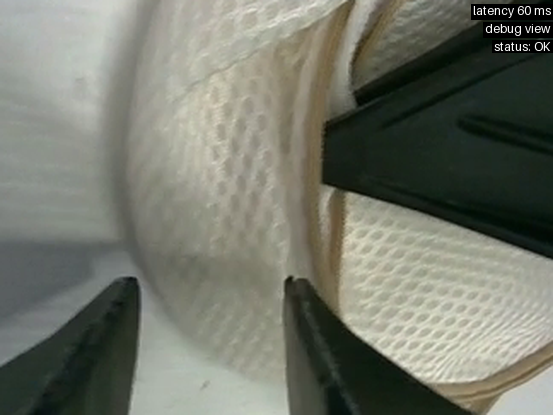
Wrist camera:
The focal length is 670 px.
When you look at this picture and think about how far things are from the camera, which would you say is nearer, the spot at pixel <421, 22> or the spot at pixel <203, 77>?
the spot at pixel <203, 77>
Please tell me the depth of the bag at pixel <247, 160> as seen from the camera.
15.4 centimetres
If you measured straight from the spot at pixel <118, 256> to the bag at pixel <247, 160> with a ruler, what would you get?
3.9 centimetres
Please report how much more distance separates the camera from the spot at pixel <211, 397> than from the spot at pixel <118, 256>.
3.6 centimetres
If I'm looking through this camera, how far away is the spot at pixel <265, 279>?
16.6 centimetres
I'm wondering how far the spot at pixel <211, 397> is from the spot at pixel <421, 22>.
12.0 centimetres
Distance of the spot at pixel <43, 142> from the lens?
13.8 centimetres
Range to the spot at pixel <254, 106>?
15.2 centimetres
